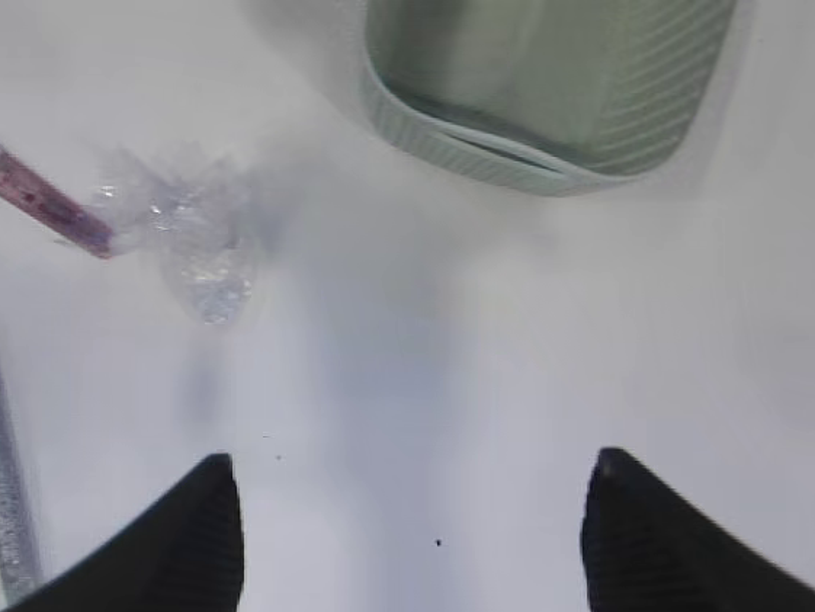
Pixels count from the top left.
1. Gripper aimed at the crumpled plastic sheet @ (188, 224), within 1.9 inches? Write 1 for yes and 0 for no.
0
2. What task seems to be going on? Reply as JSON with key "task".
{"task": "possibly picking up items and putting them in a container"}
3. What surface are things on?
They are on a plain white surface.
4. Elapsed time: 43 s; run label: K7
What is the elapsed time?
The elapsed time is 43 s.
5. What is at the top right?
A grey-green ribbed basket or bin
